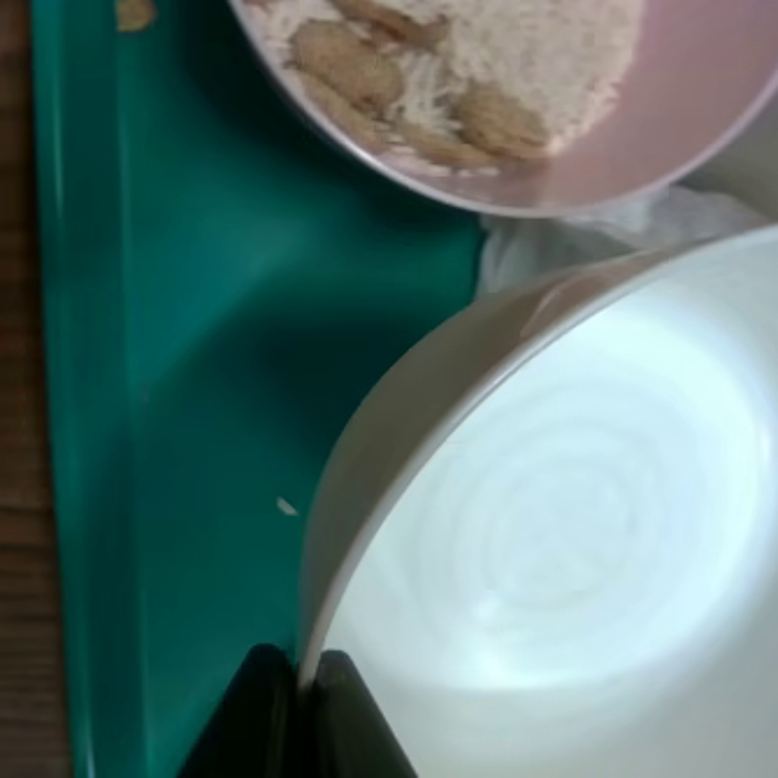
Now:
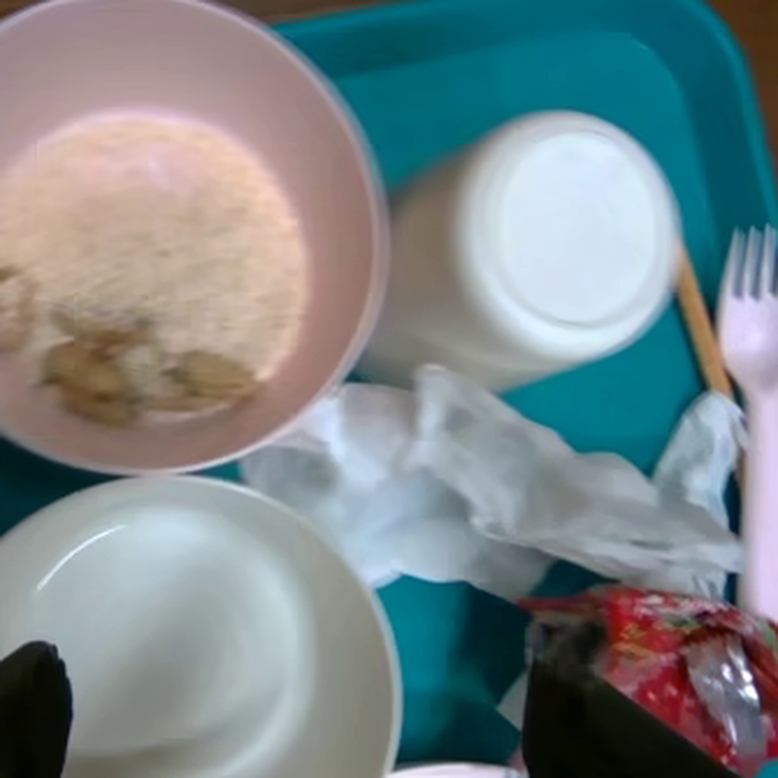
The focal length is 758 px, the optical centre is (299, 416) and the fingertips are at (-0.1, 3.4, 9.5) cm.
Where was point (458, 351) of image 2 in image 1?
out of view
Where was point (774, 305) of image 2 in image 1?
out of view
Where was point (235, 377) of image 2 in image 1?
[532, 131]
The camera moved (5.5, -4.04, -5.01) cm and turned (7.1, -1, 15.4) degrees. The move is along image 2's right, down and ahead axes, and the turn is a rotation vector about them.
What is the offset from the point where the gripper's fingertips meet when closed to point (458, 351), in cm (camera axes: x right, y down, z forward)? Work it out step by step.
Match in image 1: out of view, so can't triangulate
Depth by eye ≈ 18.6 cm
Right of the camera = (x − centre x) × depth / focal length = (458 − 299) × 18.6 / 758 = 3.9 cm
Down from the camera = (y − centre y) × depth / focal length = (351 − 416) × 18.6 / 758 = -1.6 cm
Offset = (right, down, depth) − fingertips = (3.9, -1.6, 18.6) − (-0.1, 3.4, 9.5) = (4.0, -5.0, 9.1) cm
Between the fingers? no
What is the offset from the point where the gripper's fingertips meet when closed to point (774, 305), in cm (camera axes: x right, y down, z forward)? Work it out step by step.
Match in image 1: out of view, so can't triangulate
Depth by eye ≈ 25.9 cm
Right of the camera ≈ 16.4 cm
Down from the camera ≈ -3.8 cm
Offset = (right, down, depth) − fingertips = (16.4, -3.8, 25.9) − (-0.1, 3.4, 9.5) = (16.5, -7.2, 16.4) cm
Between the fingers? no
